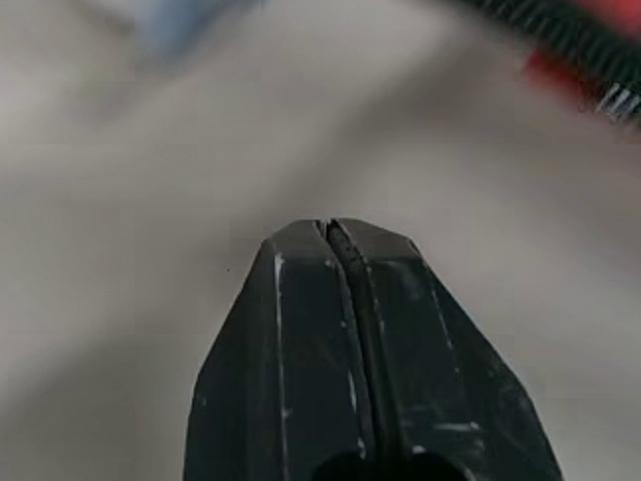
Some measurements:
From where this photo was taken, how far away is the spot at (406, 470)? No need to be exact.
6 cm
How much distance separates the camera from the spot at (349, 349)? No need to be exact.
7 cm
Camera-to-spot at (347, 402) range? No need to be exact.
6 cm
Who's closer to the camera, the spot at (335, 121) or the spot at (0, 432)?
the spot at (0, 432)
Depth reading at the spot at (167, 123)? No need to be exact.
15 cm
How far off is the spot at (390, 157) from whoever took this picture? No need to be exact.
15 cm
